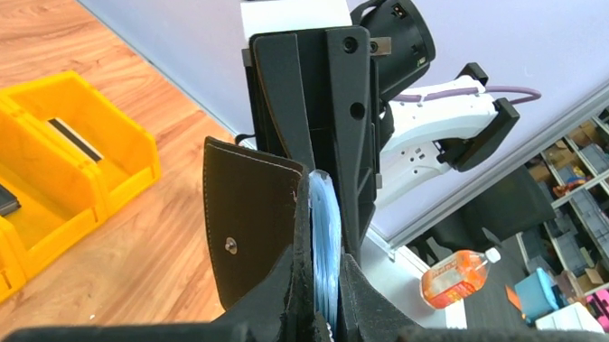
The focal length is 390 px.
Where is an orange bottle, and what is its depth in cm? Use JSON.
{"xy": [454, 278], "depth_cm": 91.1}
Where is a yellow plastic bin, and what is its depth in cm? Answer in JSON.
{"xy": [60, 97], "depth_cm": 53.0}
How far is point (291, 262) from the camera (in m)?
0.123
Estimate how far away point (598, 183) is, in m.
4.712
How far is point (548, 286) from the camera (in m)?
3.915
